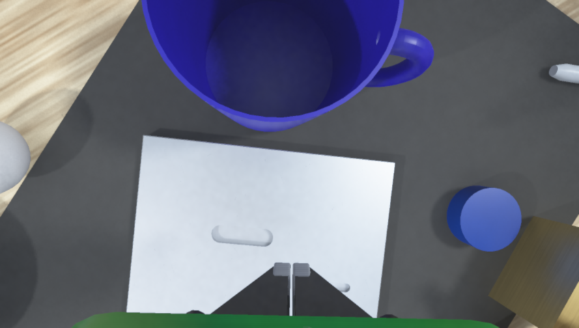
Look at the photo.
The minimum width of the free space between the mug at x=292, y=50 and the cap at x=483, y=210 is 8.7 centimeters.
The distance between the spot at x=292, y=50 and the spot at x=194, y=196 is 10.6 centimeters.
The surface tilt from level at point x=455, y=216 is 90 deg.
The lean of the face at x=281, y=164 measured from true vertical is 90 deg.
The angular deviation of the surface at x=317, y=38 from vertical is 90 deg.
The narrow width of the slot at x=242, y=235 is 1.1 centimeters.
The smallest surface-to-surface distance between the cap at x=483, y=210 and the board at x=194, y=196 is 4.1 centimeters.
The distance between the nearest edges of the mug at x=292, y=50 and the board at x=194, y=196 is 1.0 centimeters.
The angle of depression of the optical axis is 85 deg.
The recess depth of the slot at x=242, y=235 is 0.4 centimeters.
